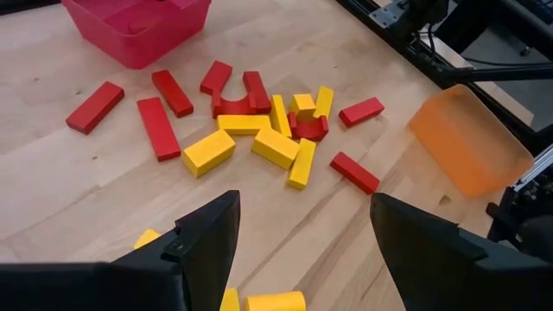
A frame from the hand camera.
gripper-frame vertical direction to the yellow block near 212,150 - down
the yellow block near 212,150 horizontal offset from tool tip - left 9.4 cm
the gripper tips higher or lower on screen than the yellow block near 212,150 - lower
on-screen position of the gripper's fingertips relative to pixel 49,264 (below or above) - above
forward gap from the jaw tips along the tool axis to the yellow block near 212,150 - 23.4 cm
